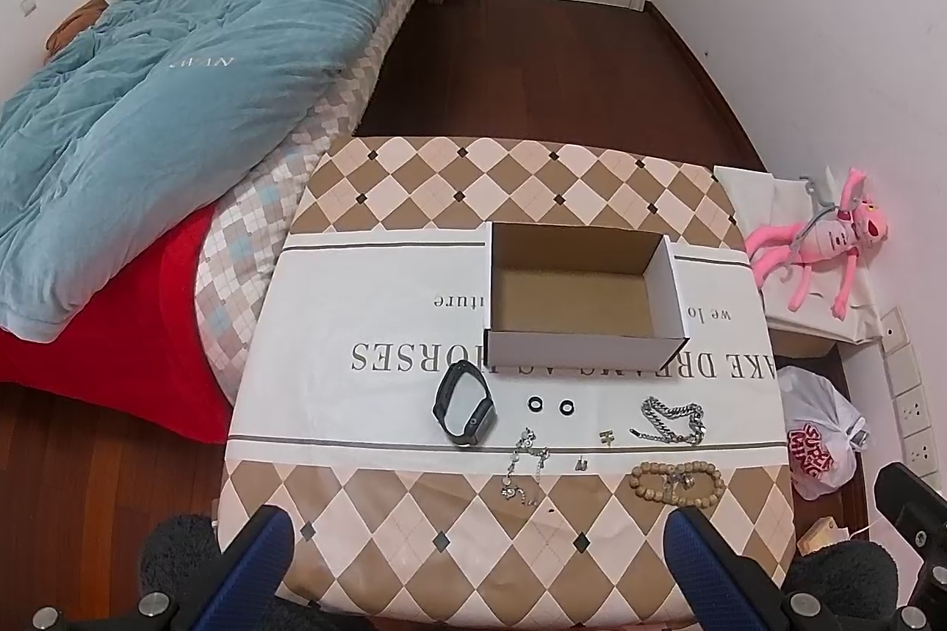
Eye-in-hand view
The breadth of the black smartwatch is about 2.2 inches.
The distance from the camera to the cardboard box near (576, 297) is 17.8 inches.
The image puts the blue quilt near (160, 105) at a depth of 14.2 inches.
